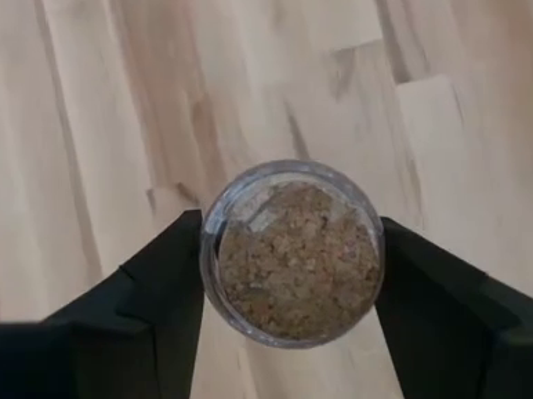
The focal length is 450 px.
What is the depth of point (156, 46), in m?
0.308
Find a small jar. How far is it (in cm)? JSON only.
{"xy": [243, 200], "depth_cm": 9.1}
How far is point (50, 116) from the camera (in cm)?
31.9
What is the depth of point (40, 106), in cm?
32.0
